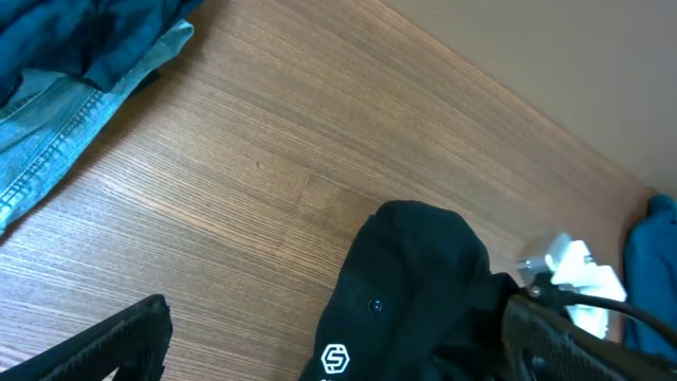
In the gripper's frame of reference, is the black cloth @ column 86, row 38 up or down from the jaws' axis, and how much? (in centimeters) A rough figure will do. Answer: Move 6 cm up.
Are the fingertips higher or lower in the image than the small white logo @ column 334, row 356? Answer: The fingertips are higher in the image.
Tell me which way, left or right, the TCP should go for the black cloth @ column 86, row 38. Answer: Confirmed: left.
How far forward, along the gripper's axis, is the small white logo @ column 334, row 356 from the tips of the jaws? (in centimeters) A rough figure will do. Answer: 12 cm.
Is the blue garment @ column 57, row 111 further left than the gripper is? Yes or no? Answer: yes
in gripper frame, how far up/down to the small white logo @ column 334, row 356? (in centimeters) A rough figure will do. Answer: The gripper should go 17 cm down.
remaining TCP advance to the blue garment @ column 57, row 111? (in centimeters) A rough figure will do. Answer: The blue garment @ column 57, row 111 is 19 cm ahead.
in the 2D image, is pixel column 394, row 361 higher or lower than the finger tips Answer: Pixel column 394, row 361 is lower in the 2D image.
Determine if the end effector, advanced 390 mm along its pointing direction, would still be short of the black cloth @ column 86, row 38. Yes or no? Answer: no
